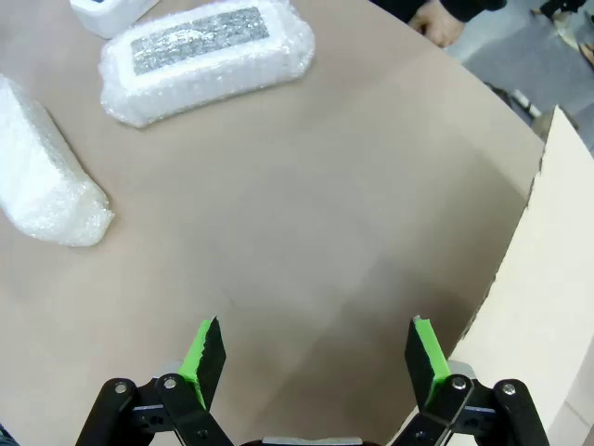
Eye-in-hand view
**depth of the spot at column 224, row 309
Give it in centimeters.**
24.5 cm.

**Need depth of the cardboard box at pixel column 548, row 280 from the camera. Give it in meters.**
0.148 m.

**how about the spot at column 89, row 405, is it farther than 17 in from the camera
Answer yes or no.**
No.

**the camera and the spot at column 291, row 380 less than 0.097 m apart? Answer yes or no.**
No.

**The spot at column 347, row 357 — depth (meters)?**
0.248 m.

